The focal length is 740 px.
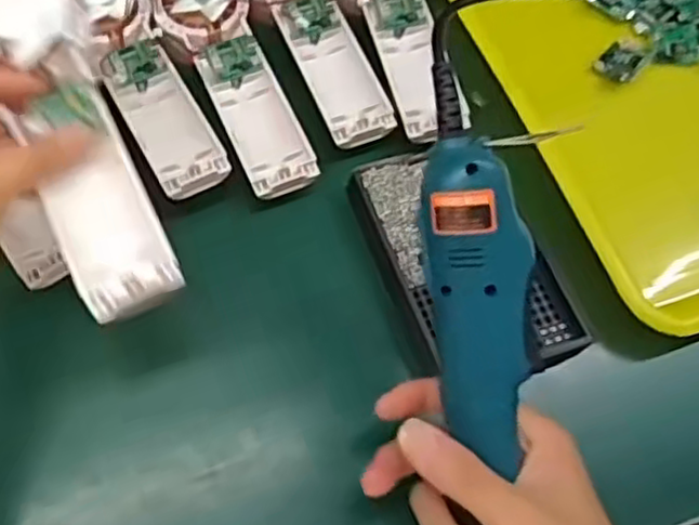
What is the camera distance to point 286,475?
39.0cm

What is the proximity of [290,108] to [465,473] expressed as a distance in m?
0.234

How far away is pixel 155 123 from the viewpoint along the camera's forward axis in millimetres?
431

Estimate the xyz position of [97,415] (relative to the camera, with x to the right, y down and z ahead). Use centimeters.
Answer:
(-15.8, 9.3, 44.8)

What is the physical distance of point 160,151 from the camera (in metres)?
0.425

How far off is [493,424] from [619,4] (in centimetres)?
34.6

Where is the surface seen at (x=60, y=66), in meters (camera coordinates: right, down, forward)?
(-0.140, -0.094, 0.332)

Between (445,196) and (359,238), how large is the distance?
134 mm

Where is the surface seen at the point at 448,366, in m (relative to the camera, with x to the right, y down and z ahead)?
(0.040, 0.044, 0.339)

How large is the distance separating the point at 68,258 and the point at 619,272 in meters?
0.299

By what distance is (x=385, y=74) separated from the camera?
0.469m

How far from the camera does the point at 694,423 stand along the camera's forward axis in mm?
824

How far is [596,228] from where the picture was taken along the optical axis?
1.481ft

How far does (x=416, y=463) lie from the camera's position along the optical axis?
12.84 inches

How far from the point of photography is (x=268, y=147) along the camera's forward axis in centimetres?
44.2

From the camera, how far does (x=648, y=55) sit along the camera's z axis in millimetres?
523
